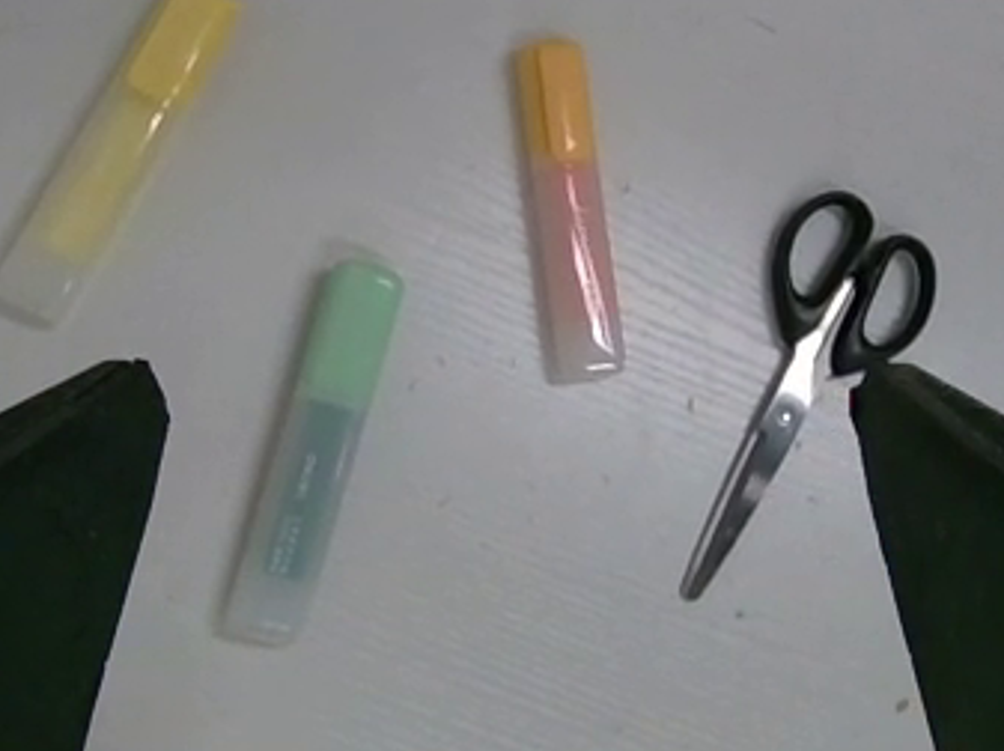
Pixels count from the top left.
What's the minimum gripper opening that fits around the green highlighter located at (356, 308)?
23 mm

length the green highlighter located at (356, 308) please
119 mm

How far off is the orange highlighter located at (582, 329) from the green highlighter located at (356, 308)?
78 mm

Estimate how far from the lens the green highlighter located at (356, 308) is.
364 mm

